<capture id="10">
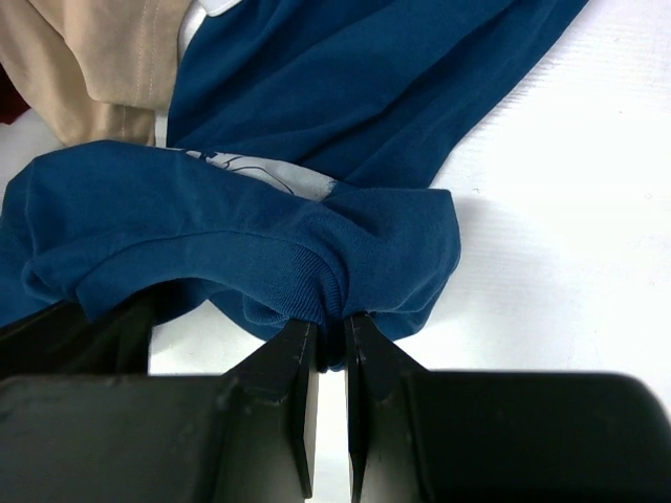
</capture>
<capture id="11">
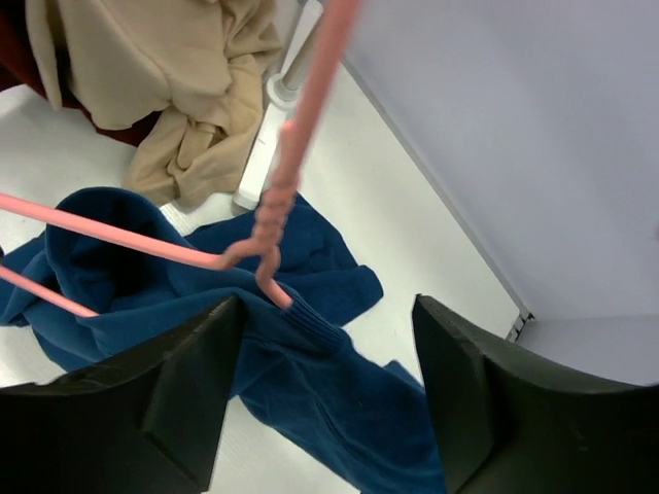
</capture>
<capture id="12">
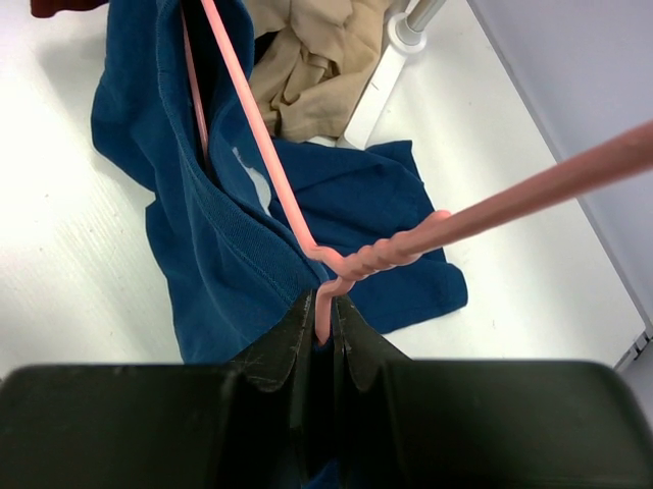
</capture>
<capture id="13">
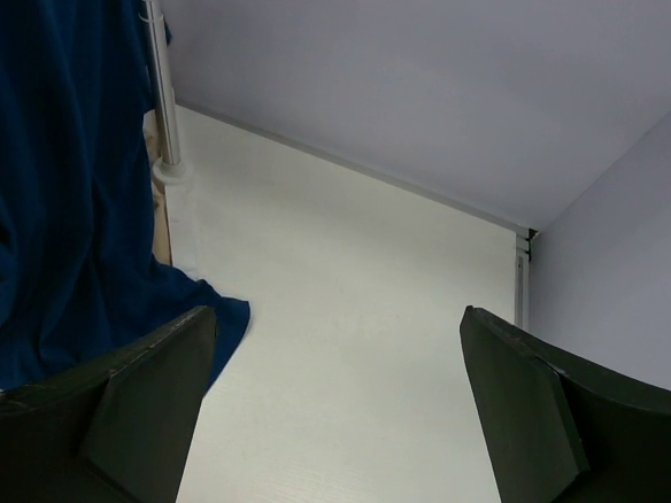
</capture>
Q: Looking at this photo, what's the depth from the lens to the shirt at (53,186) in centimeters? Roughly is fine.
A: 40 centimeters.
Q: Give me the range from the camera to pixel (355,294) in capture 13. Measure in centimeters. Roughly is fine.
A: 64 centimeters.
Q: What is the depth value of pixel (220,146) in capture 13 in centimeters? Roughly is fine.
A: 73 centimeters.
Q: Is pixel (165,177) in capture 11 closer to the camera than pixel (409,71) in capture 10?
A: Nope.
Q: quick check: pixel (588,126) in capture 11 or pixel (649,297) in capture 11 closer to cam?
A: Pixel (588,126) in capture 11.
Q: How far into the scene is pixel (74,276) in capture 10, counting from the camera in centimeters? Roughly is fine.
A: 22 centimeters.
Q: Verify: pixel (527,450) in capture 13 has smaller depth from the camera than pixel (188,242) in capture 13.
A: Yep.
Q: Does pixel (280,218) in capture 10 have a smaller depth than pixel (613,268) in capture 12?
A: Yep.
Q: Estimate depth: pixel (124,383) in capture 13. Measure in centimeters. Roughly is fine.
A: 9 centimeters.
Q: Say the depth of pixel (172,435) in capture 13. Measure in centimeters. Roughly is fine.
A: 11 centimeters.
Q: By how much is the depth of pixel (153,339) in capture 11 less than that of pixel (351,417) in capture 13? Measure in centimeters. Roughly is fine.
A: 45 centimeters.
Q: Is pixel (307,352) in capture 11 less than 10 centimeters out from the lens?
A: Nope.
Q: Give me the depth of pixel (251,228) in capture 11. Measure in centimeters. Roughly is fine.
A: 51 centimeters.
